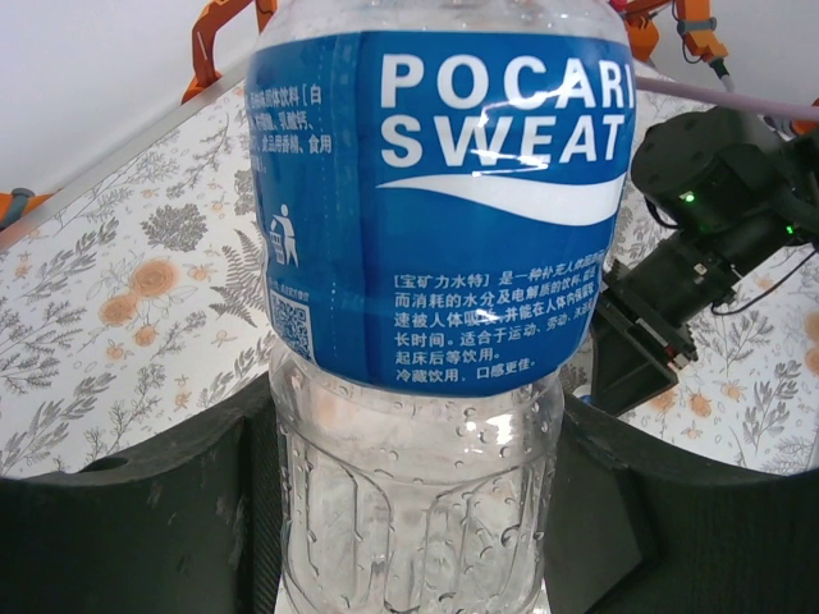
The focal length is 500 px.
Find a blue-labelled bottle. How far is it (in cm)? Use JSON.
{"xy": [442, 141], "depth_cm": 5.8}
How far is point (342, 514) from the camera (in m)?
0.097
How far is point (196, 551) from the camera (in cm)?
7.5
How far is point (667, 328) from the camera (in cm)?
35.9
